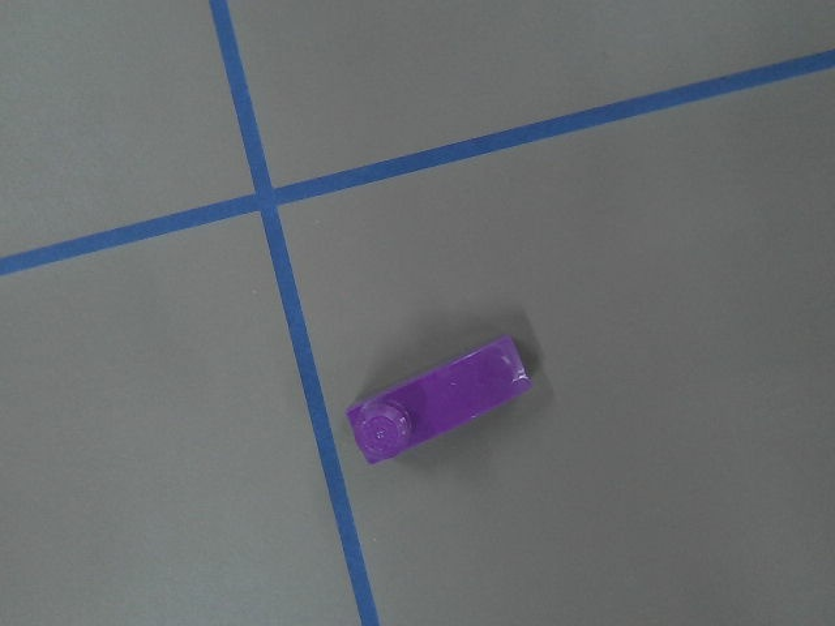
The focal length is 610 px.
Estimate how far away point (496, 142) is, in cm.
33.6
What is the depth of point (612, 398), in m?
0.334
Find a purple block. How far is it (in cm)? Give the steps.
Position in the image: (448, 397)
Edges: (355, 439), (520, 362)
Size in pixels = √((520 - 355)² + (439 - 362)²) = 182 px
Actual size ≈ 9.4 cm
Distance = focal length · actual size / size in pixels = 610 · 9.4 / 182 = 31.5 cm
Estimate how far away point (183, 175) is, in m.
0.340
